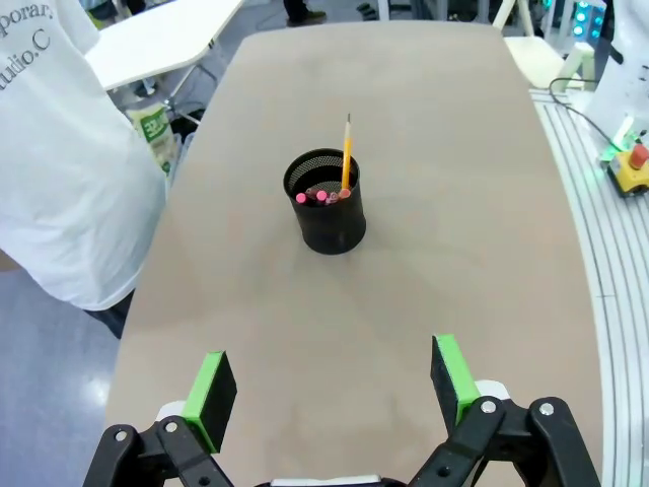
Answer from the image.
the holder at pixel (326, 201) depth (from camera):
355 millimeters
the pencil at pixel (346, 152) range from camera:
386 millimeters
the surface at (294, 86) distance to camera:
638 millimeters
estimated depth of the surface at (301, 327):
412 millimeters
